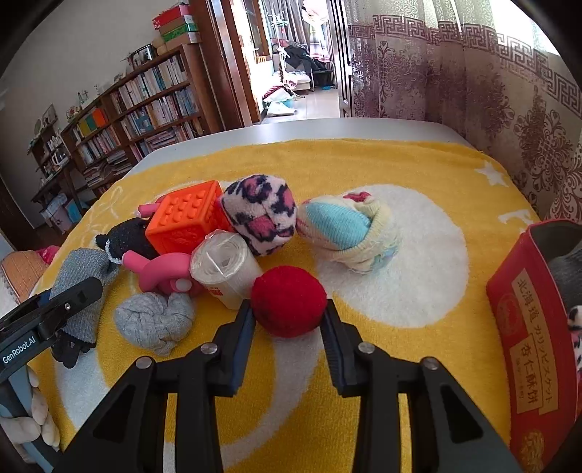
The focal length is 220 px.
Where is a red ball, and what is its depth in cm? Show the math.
Location: (287, 299)
Opposite edges: (253, 312), (323, 289)
Span in the image = √((323 − 253)² + (312 − 289)²) = 74 px
True span ≈ 3.8 cm
Depth = focal length × true span / span in the image = 220 × 3.8 / 74 = 11.3 cm
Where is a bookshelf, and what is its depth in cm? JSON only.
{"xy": [164, 104], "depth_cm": 114.3}
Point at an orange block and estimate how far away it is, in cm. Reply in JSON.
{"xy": [186, 214], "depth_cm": 15.2}
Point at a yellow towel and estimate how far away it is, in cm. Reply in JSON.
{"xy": [459, 211], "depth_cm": 17.2}
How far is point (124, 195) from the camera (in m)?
0.329
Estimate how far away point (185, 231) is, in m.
0.145
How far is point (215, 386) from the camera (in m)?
0.064
